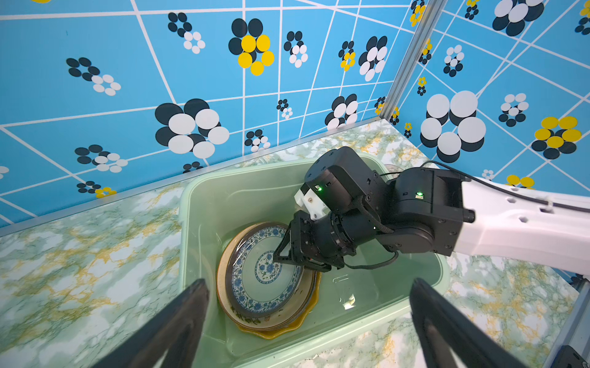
Distance of the point at [523, 190] from the lens? 7.5 inches
Distance of the point at [224, 95] from the lens? 20.3 inches
Distance of the point at [237, 174] from the lens? 13.6 inches
Distance of the point at [257, 150] from the lens? 27.1 inches
